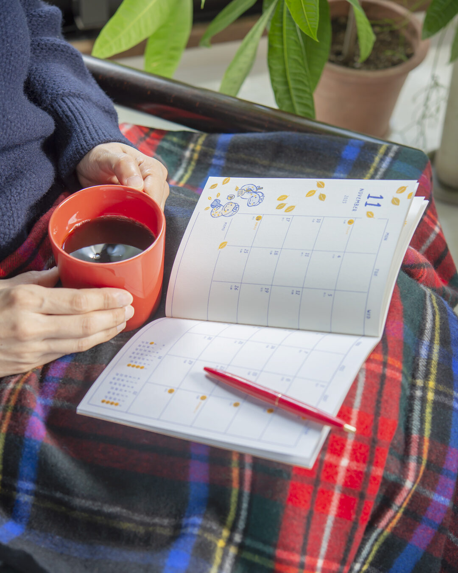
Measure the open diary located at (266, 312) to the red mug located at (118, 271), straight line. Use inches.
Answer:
5.1
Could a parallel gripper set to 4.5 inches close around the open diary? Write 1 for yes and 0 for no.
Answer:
0
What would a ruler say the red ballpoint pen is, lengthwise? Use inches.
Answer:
4.7
